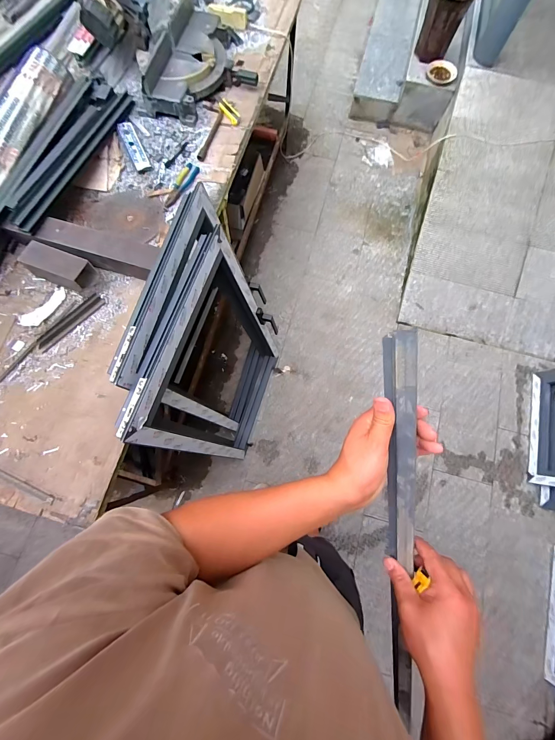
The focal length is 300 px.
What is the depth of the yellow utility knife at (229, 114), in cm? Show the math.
Edge pixels: (219, 99), (239, 124)
True span parallel to the image plane ~ 11.9 cm
Span in pixels = sqrt((239 - 219)**2 + (124 - 99)**2) = 32 px
Distance = focal length * true span / span in pixels = 300 * 11.9 / 32 = 111.6 cm
